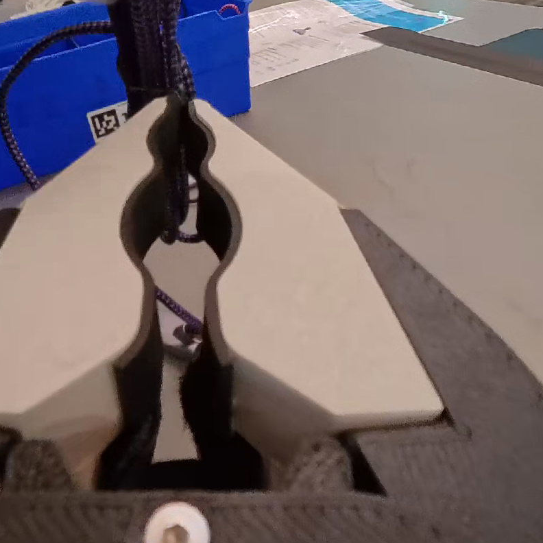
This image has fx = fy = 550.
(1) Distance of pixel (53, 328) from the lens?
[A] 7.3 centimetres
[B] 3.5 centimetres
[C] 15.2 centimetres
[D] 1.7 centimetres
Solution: A
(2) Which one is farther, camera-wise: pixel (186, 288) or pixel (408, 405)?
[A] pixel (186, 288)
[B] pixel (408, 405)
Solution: A
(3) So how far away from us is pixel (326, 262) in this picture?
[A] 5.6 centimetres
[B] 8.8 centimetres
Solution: B
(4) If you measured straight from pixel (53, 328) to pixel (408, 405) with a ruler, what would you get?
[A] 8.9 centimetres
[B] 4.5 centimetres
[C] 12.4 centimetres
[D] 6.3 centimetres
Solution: B
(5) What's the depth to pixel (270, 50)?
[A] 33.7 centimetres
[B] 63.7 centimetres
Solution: B
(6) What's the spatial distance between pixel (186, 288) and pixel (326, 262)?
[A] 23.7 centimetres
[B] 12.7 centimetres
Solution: A
